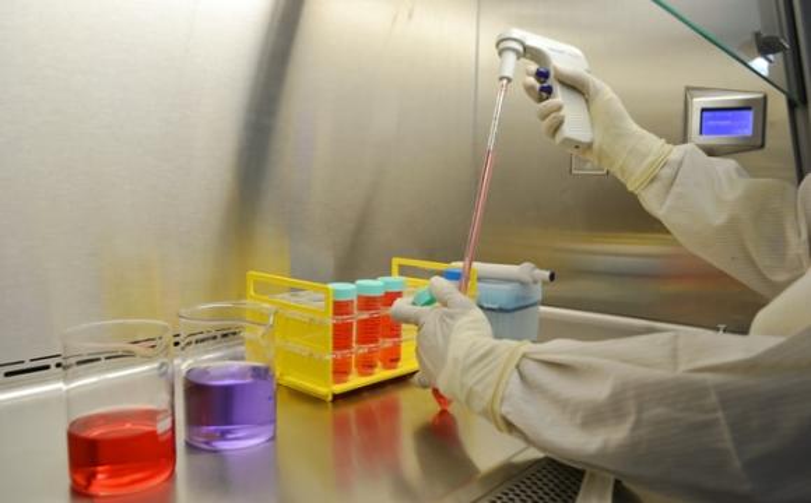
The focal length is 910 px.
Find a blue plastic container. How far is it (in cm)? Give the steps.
Pixel: (511, 308)
Endpoints: (480, 281), (537, 333)
Size in the image = sqrt((537 - 480)**2 + (333 - 281)**2) = 77 px
Real size ~ 9.7 cm
Distance from the camera = focal length * real size / size in the image = 910 * 9.7 / 77 = 114.6 cm
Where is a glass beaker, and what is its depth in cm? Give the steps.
Pixel: (119, 405)
Endpoints: (118, 320), (119, 493)
Size in the image = sqrt((119 - 118)**2 + (493 - 320)**2) = 173 px
Real size ~ 15.6 cm
Distance from the camera = focal length * real size / size in the image = 910 * 15.6 / 173 = 82.1 cm
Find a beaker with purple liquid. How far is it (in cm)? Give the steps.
Pixel: (228, 375)
Endpoints: (225, 302), (230, 449)
Size in the image = sqrt((230 - 225)**2 + (449 - 302)**2) = 147 px
Real size ~ 14.3 cm
Distance from the camera = focal length * real size / size in the image = 910 * 14.3 / 147 = 88.5 cm
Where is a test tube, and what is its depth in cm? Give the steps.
Pixel: (343, 330)
Endpoints: (341, 382), (344, 282)
Size in the image = sqrt((344 - 341)**2 + (382 - 282)**2) = 100 px
Real size ~ 10.9 cm
Distance from the camera = focal length * real size / size in the image = 910 * 10.9 / 100 = 99.2 cm
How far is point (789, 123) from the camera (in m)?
1.23
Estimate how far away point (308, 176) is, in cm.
120.8
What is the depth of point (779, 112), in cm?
122.8
